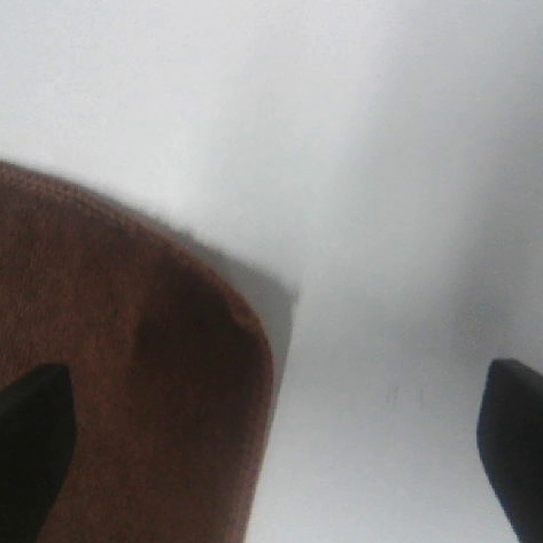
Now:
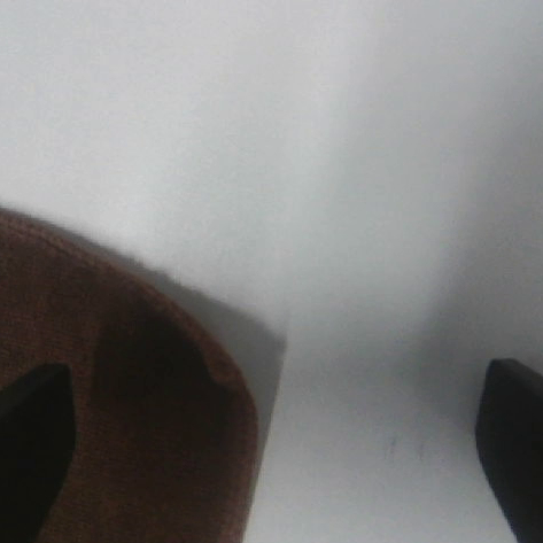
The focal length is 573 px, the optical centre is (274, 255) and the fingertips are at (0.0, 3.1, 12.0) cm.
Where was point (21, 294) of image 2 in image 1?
[57, 252]
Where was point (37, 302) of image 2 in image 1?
[72, 259]
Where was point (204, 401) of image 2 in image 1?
[226, 347]
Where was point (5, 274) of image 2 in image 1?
[43, 234]
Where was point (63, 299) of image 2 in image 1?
[96, 256]
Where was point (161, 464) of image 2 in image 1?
[184, 409]
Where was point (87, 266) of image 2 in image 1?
[119, 225]
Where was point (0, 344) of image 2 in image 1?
[37, 299]
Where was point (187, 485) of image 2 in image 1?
[208, 428]
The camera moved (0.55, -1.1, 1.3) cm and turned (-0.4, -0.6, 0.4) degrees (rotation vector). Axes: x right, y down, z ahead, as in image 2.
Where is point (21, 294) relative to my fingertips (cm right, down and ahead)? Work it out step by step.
Same point in image 1: (57, 252)
Lens distortion: small
With the camera's turn undone = (57, 252) rotated by (0.4, 0.6, -0.4) degrees = (64, 250)
Parallax in y = 250 - 294 = -44 px
Pixels from centre = 250 - 255 = -5 px
Depth = (focal length × move down - pixels from centre × move ahead) / parallax = (573 × (-1.1) - (-5) × 1.3) / (-44) = (-630.3 - (-6.5)) / (-44) = -623.8 / (-44) = 14.2 cm
Right of the camera = (x - centre x) × depth / focal length = (21 - 274) × 14.2 / 573 = -6.3 cm
Down from the camera = (y - centre y) × depth / focal length = (294 - 255) × 14.2 / 573 = 1.0 cm
Offset = (right, down, depth) - fingertips = (-6.3, 1.0, 14.2) - (0.0, 3.1, 12.0) = (-6.3, -2.1, 2.2) cm
Between the fingers? no
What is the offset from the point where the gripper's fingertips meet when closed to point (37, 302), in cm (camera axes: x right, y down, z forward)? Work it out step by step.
Same point in image 1: (72, 259)
Lens distortion: small
With the camera's turn undone = (72, 259) rotated by (0.4, 0.6, -0.4) degrees = (79, 256)
Parallax in y = 256 - 302 = -46 px
Pixels from centre = 256 - 255 = 1 px
Depth = (focal length × move down - pixels from centre × move ahead) / parallax = (573 × (-1.1) - 1 × 1.3) / (-46) = (-630.3 - 1.3) / (-46) = -631.6 / (-46) = 13.7 cm
Right of the camera = (x - centre x) × depth / focal length = (37 - 274) × 13.7 / 573 = -5.7 cm
Down from the camera = (y - centre y) × depth / focal length = (302 - 255) × 13.7 / 573 = 1.1 cm
Offset = (right, down, depth) - fingertips = (-5.7, 1.1, 13.7) - (0.0, 3.1, 12.0) = (-5.7, -2.0, 1.7) cm
Between the fingers? no
